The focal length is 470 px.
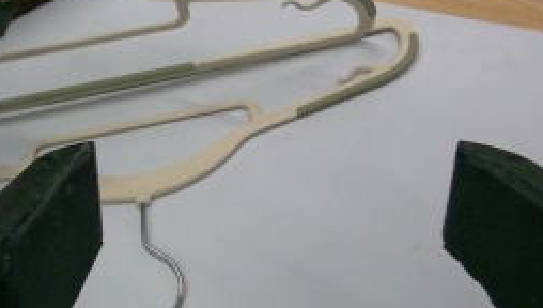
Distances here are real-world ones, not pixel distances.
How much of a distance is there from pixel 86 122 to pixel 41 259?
0.261m

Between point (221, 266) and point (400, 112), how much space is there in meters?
0.149

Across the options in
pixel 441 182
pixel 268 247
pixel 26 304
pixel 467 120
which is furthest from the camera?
pixel 467 120

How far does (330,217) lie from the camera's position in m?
0.241

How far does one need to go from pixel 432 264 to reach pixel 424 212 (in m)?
0.029

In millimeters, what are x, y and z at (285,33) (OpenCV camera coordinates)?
(11, -98, 375)

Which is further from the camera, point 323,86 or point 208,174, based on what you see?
point 323,86

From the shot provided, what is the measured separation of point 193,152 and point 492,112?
0.595 ft

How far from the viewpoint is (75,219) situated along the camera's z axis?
8.2 centimetres

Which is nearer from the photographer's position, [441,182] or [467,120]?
[441,182]

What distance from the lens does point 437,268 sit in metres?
0.216

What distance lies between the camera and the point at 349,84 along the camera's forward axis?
0.309m

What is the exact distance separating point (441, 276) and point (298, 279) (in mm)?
63

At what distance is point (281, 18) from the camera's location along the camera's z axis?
0.392m

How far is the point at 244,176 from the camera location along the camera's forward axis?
265mm

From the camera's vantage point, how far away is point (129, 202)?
10.10 inches

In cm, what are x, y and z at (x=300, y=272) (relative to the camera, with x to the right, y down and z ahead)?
(1.3, 5.5, 21.9)

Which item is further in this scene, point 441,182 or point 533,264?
point 441,182

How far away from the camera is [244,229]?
0.781 feet

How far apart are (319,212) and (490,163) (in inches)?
6.04

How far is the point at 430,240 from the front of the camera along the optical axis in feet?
0.744

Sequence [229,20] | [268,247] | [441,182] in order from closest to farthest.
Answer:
[268,247] → [441,182] → [229,20]

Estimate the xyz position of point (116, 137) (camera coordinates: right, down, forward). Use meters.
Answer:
(-0.102, -0.011, 0.298)
